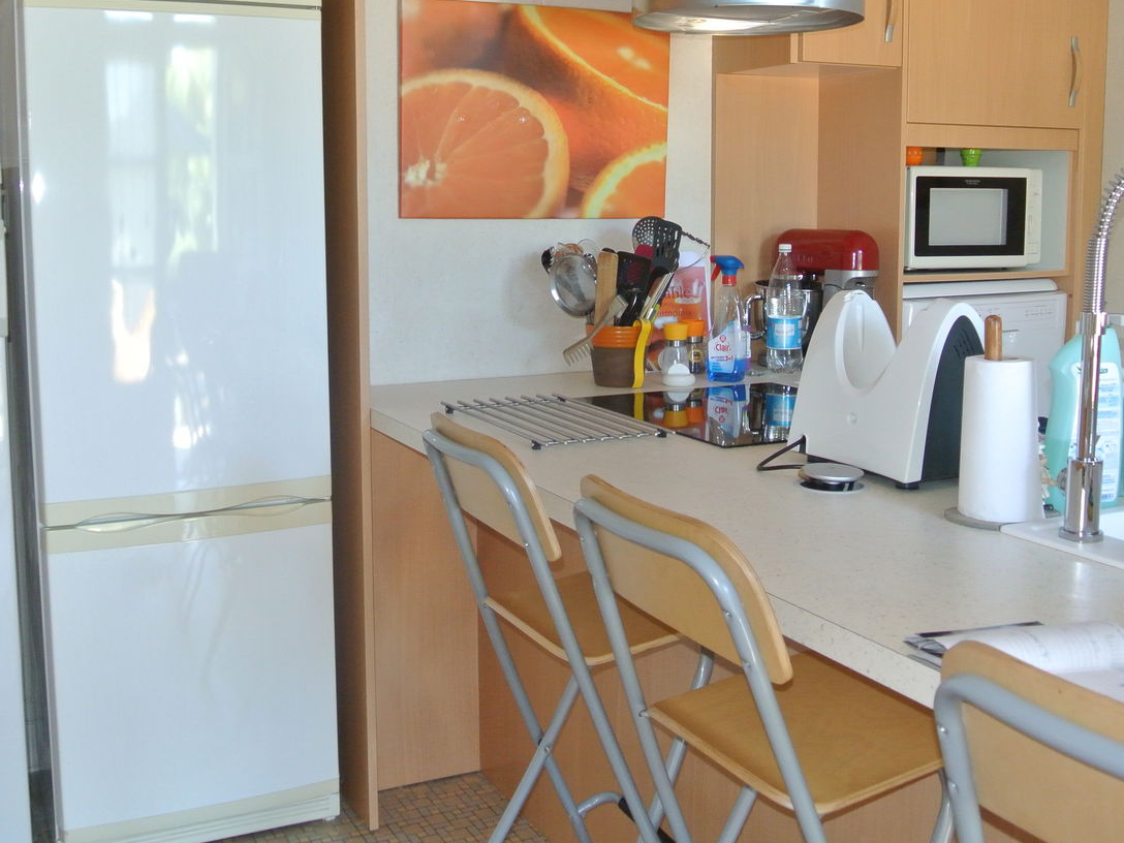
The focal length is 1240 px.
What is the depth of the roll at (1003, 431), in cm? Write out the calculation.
Edges: (999, 360), (998, 525)
True size ~ 21.5 cm
Size in pixels = sqrt((999 - 998)**2 + (525 - 360)**2) = 165 px
Depth = focal length * true size / size in pixels = 1240 * 21.5 / 165 = 161.6 cm
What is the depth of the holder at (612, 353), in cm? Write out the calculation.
Edges: (615, 325), (616, 388)
True size ~ 14.4 cm
Size in pixels = sqrt((616 - 615)**2 + (388 - 325)**2) = 63 px
Depth = focal length * true size / size in pixels = 1240 * 14.4 / 63 = 283.4 cm
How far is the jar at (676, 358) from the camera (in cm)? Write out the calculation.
Edges: (672, 322), (679, 387)
True size ~ 15.2 cm
Size in pixels = sqrt((679 - 672)**2 + (387 - 322)**2) = 65 px
Depth = focal length * true size / size in pixels = 1240 * 15.2 / 65 = 290.0 cm
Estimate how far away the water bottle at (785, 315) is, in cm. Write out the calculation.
Edges: (785, 242), (785, 372)
True size ~ 32.2 cm
Size in pixels = 372 - 242 = 130 px
Depth = focal length * true size / size in pixels = 1240 * 32.2 / 130 = 307.1 cm
